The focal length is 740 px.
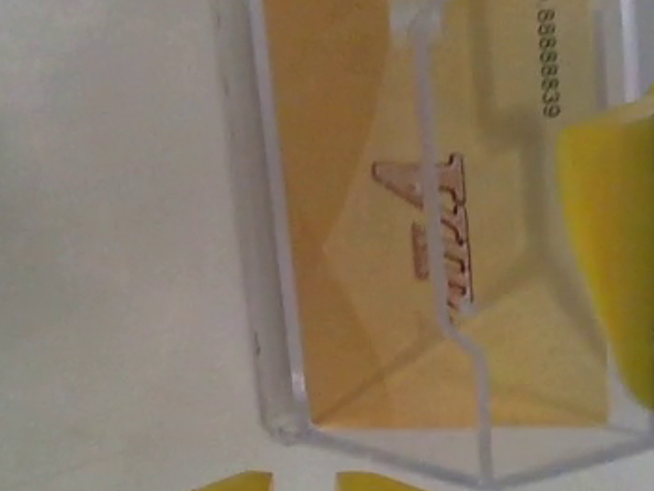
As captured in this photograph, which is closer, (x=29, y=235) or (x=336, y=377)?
(x=29, y=235)

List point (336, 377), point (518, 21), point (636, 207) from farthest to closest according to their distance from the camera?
point (336, 377)
point (518, 21)
point (636, 207)

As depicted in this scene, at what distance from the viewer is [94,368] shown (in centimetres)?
13.2

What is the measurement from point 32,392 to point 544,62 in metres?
0.104

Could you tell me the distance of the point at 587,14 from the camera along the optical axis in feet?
0.394

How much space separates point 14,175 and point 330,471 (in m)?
0.089

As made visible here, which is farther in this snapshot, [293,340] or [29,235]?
[293,340]

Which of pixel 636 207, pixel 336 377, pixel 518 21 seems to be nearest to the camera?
pixel 636 207

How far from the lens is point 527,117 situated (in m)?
0.125

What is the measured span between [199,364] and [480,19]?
0.265ft

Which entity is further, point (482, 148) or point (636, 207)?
point (482, 148)

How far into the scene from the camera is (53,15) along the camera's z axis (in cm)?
12.2

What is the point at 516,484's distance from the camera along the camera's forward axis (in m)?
0.188

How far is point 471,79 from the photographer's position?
0.126 m

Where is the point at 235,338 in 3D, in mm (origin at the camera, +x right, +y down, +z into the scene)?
(-18, 18, 145)

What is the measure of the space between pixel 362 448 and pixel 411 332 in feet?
0.125

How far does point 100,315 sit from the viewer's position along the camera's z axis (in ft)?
0.430

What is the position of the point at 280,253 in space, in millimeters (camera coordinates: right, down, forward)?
(-9, 2, 148)

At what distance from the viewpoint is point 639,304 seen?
0.084 meters

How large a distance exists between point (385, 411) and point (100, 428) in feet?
0.175

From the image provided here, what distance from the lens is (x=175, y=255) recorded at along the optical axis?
13.7 centimetres

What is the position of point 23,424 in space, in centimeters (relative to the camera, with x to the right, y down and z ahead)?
(-5.3, 3.1, 12.6)
